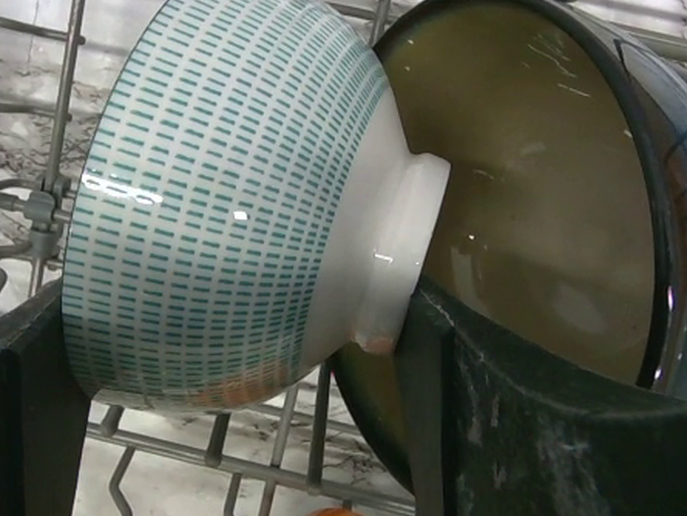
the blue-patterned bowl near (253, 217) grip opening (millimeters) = 67
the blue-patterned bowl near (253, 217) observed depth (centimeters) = 11.1
